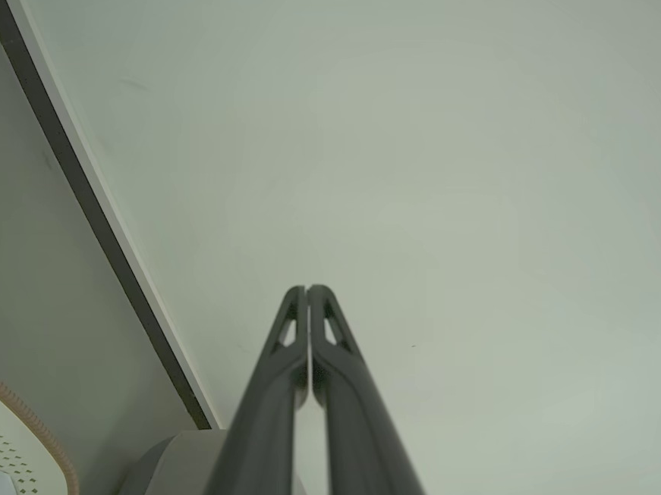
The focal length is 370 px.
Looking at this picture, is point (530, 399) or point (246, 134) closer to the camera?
point (246, 134)

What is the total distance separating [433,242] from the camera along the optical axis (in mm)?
708

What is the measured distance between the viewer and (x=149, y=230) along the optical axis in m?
0.706

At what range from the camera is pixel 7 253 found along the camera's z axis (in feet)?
1.666

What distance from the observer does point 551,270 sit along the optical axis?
0.729 metres

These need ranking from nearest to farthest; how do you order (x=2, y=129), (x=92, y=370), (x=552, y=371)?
(x=2, y=129) < (x=92, y=370) < (x=552, y=371)

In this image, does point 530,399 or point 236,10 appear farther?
point 530,399

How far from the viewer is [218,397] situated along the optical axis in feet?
2.989

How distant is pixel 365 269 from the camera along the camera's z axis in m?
0.736

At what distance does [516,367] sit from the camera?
0.837 metres

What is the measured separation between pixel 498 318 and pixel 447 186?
0.315 m

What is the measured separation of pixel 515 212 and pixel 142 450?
88.0 cm

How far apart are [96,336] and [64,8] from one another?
55.8 centimetres

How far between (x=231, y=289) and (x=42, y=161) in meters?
0.410

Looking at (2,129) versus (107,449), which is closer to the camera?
(2,129)

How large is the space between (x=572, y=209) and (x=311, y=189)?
1.497ft

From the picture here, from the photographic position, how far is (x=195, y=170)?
654 millimetres

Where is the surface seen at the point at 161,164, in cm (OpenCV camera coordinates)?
(-30.4, -15.1, 64.9)

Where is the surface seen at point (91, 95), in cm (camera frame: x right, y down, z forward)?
(-40.2, -25.9, 59.7)

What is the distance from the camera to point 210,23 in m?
0.555

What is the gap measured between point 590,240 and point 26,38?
1017 millimetres

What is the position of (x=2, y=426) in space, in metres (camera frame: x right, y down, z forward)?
(-0.355, 0.194, 0.351)

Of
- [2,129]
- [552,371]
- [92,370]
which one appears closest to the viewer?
[2,129]
